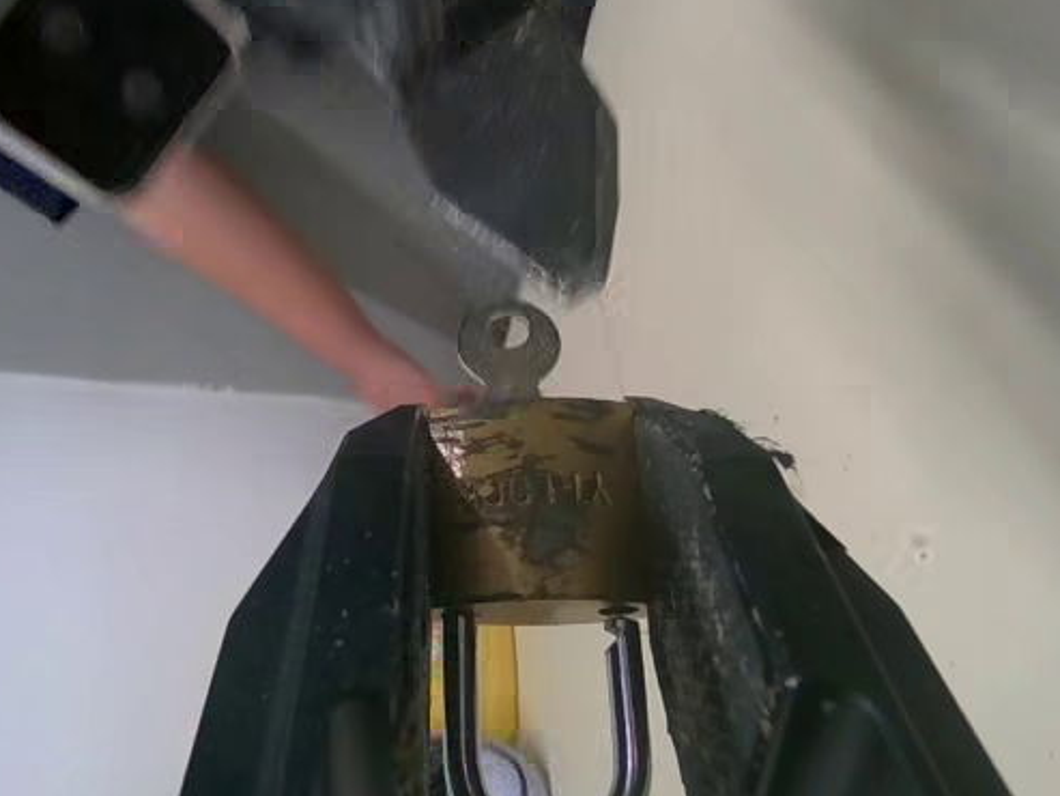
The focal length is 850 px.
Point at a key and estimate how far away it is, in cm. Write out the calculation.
Location: (508, 351)
Opposite edges: (459, 350), (560, 350)
Size in the image = 560 - 459 = 101 px
Actual size ≈ 1.4 cm
Distance = focal length · actual size / size in the image = 850 · 1.4 / 101 = 11.8 cm
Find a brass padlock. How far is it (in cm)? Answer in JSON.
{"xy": [534, 508], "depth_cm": 9.1}
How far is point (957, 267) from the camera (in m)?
0.210
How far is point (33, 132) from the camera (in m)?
0.154
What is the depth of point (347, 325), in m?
0.755
